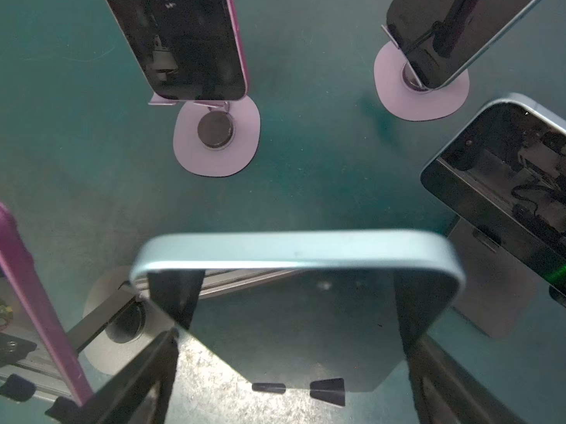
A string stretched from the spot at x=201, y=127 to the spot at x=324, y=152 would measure 117 mm.
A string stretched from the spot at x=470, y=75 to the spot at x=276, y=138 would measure 186 mm.
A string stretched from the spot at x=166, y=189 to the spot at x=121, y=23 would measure 127 mm.
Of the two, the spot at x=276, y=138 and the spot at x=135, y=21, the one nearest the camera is the spot at x=135, y=21.
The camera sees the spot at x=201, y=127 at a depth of 243 mm.
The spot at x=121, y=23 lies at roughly 150 mm from the camera.
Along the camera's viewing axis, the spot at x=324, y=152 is 233 mm out.
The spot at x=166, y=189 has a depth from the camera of 245 mm.
